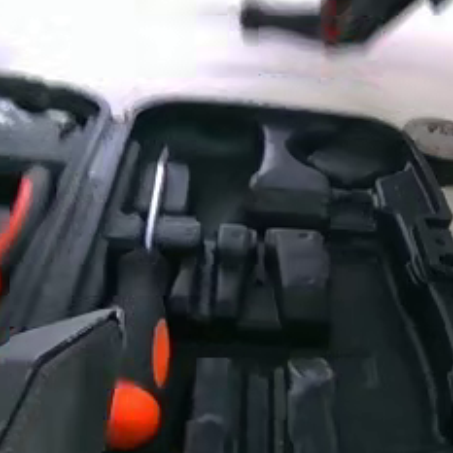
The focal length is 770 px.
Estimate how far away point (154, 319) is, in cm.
24.6
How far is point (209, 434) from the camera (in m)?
0.212
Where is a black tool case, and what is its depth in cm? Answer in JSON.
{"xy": [335, 391], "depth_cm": 23.2}
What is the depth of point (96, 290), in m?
0.258
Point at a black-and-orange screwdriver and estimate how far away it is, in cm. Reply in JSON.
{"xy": [133, 426], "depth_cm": 21.8}
